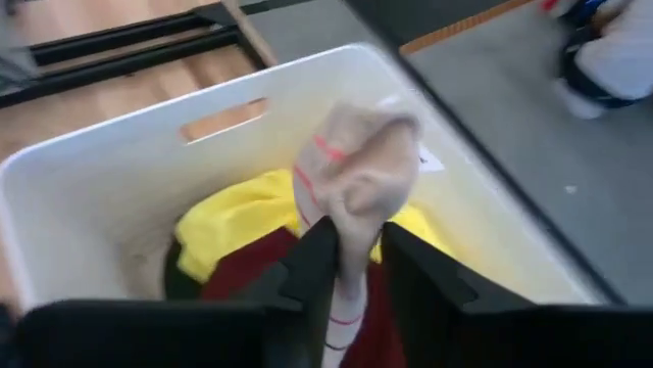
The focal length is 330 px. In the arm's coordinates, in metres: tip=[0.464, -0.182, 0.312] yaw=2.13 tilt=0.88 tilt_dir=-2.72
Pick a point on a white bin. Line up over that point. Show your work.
White bin: at (92, 175)
Going straight down, the gripper lands at: (358, 241)
Gap right in the image ~ -0.162 m
Gap up in the image ~ 0.084 m
Image right, in the arm's axes = (cos(yaw), sin(yaw)) = (cos(2.13), sin(2.13)) = (-0.531, 0.848)
Image up, in the arm's axes = (-sin(yaw), cos(yaw)) = (-0.848, -0.531)
Move = gap right * image right + gap up * image up = -0.162 * (-0.531, 0.848) + 0.084 * (-0.848, -0.531) = (0.015, -0.182) m
Target = tip + move = (0.464, -0.182) + (0.015, -0.182) = (0.479, -0.364) m
Length of the move = sqrt(0.015**2 + (-0.182)**2) = 0.183 m
Lined up before the move (within 0.02 m)? 0.183 >= 0.02, so no
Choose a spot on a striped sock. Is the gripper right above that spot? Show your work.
Striped sock: at (356, 168)
Going straight down, the gripper lands at: (358, 241)
Gap right in the image ~ -0.004 m
Gap up in the image ~ 0.019 m
Image right, in the arm's axes = (cos(yaw), sin(yaw)) = (cos(2.13), sin(2.13)) = (-0.531, 0.848)
Image up, in the arm's axes = (-sin(yaw), cos(yaw)) = (-0.848, -0.531)
Move = gap right * image right + gap up * image up = -0.004 * (-0.531, 0.848) + 0.019 * (-0.848, -0.531) = (-0.014, -0.013) m
Target = tip + move = (0.464, -0.182) + (-0.014, -0.013) = (0.450, -0.195) m
Length of the move = sqrt((-0.014)**2 + (-0.013)**2) = 0.019 m
Lined up (within 0.02 m)? 0.019 < 0.02, so yes
